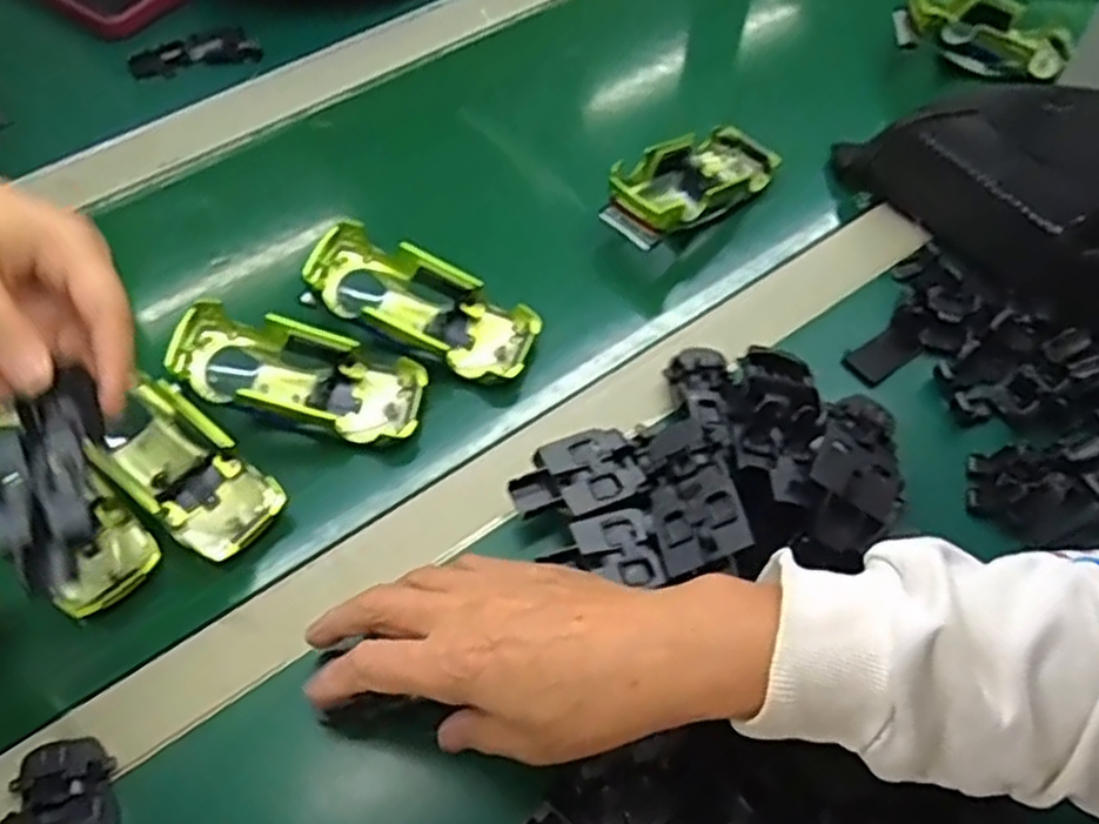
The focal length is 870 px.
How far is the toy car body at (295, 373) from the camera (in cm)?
48.8
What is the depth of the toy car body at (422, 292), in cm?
51.0
